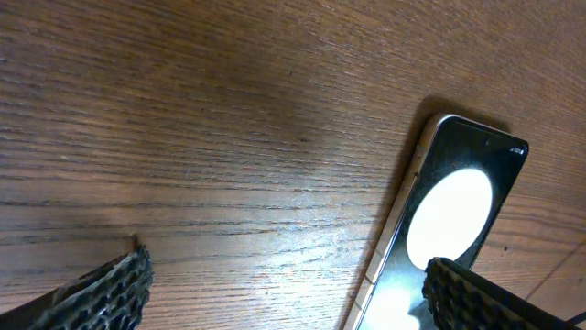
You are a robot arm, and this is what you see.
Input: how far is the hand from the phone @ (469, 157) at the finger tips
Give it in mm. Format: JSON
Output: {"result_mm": 96}
